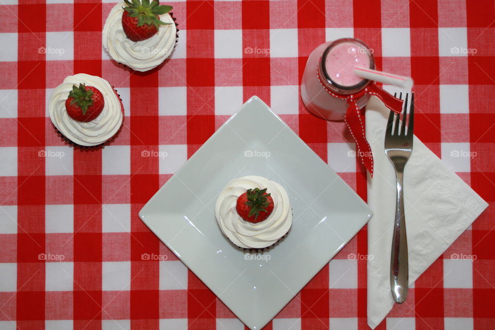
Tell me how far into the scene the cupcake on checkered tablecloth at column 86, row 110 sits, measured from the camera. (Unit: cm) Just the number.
47.6

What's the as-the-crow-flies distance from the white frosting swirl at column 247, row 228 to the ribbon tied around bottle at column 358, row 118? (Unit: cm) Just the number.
13.3

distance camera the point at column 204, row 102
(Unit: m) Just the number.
0.545

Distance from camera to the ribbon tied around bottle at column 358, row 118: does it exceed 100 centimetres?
no

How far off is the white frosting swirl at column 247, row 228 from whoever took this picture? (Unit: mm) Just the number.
490

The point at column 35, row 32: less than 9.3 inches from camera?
no

